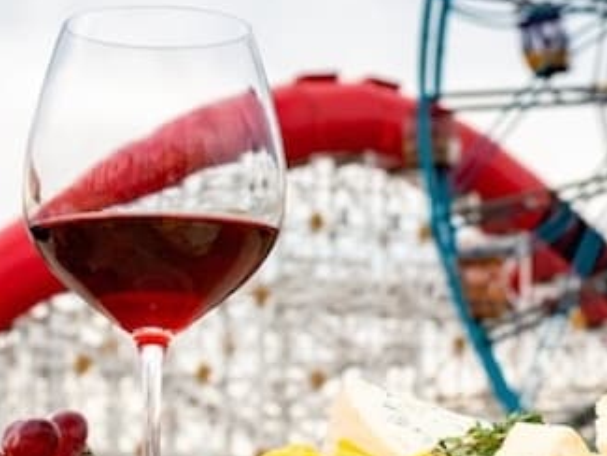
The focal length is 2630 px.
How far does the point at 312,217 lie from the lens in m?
18.5

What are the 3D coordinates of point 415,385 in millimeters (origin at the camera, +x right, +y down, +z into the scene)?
(801, 1127, 18820)

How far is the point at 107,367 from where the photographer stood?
18.0 m

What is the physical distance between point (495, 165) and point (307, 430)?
2342mm

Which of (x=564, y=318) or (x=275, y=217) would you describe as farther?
(x=564, y=318)

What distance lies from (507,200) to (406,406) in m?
13.6

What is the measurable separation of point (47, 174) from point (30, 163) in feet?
0.06

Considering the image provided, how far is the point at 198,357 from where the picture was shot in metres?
18.3

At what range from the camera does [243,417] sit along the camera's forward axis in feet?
59.7

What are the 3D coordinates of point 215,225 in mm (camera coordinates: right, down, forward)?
(-49, -2, 1459)

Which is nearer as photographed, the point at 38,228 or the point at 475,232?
the point at 38,228

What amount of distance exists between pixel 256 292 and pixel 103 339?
3.85 feet

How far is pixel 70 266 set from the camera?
1.49 meters

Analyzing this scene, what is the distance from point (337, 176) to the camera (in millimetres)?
18437

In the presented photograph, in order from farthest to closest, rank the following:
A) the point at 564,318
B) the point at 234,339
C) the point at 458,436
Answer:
the point at 234,339
the point at 564,318
the point at 458,436

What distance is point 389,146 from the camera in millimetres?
17171

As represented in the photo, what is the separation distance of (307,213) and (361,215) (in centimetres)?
41

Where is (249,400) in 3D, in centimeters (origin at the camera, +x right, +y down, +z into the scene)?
(-37, 119, 1824)

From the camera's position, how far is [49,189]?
1.46 metres

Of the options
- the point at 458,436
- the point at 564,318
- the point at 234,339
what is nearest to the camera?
the point at 458,436

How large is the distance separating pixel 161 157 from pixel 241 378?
54.8ft

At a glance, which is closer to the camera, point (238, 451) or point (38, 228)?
point (38, 228)

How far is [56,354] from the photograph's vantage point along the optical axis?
56.8 ft
